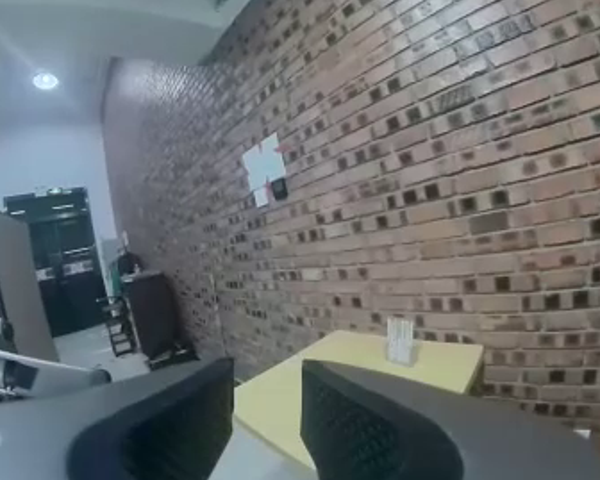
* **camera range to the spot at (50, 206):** 3.94 m.
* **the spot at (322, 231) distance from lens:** 1.14 m.
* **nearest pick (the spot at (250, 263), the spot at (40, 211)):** The spot at (250, 263).
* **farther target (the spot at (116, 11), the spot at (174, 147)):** The spot at (174, 147).
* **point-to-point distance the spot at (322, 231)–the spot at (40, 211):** 5.74 m.
